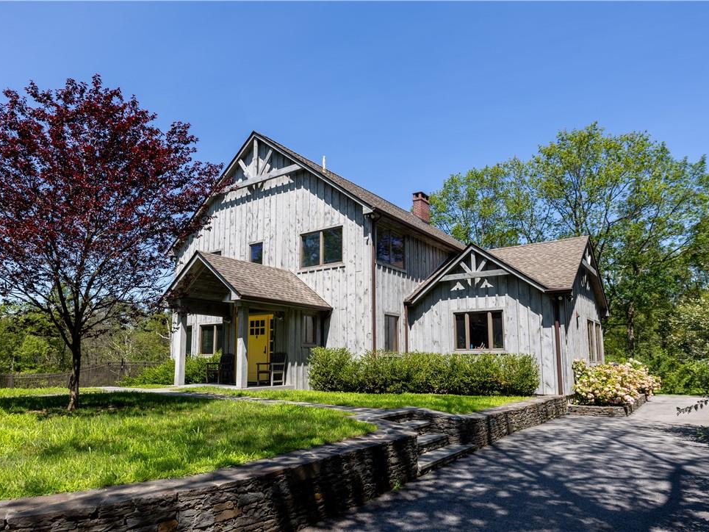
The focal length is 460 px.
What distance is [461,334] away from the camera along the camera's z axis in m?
16.0

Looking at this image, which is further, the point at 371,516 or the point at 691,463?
the point at 691,463

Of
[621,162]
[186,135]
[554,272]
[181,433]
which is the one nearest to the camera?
[181,433]

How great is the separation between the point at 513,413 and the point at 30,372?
107ft

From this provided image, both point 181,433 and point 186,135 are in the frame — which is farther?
point 186,135

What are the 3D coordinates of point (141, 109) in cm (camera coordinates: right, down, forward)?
(-401, -295, 860)

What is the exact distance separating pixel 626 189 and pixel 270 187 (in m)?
25.4

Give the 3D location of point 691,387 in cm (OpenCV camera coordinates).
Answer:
(1431, 516, 1938)

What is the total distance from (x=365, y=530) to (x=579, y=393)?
10.7m

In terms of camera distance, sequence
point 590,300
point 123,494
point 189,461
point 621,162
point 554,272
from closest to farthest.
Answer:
1. point 123,494
2. point 189,461
3. point 554,272
4. point 590,300
5. point 621,162

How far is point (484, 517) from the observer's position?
16.3 feet

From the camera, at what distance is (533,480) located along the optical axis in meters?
6.32

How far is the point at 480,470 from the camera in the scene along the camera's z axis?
271 inches

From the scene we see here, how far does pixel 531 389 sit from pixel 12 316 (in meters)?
12.9

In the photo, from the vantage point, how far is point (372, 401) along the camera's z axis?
10.4m

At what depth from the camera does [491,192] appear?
3976 centimetres

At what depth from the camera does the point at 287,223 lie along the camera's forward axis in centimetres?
1767

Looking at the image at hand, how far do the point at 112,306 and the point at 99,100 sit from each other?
382cm

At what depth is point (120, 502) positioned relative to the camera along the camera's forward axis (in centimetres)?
360

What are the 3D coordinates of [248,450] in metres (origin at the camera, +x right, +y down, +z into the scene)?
(-1.24, 2.17, 5.37)

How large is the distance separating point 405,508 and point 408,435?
1.36 m

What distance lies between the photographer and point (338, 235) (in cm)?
1650

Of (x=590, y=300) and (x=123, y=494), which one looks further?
(x=590, y=300)
